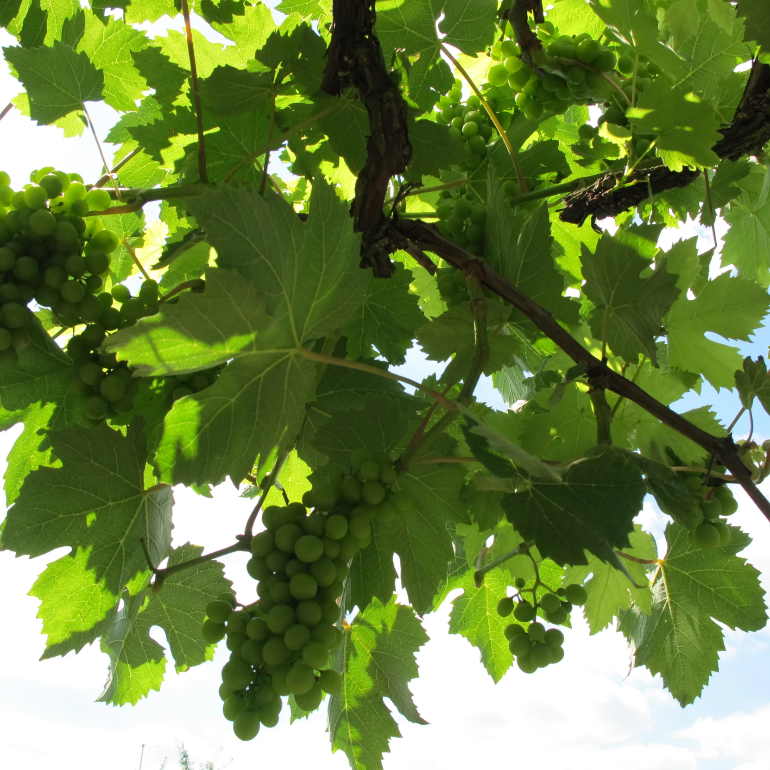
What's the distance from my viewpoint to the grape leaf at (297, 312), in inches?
18.0 inches.
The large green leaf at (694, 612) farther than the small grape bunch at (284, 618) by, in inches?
9.4 inches.
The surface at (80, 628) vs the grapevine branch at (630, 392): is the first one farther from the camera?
Yep.
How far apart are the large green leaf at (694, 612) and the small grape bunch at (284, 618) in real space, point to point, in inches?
15.1 inches.
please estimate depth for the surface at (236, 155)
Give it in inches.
25.6 inches.
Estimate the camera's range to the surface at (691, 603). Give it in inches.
27.3 inches.
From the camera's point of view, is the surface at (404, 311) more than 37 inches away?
Nope.
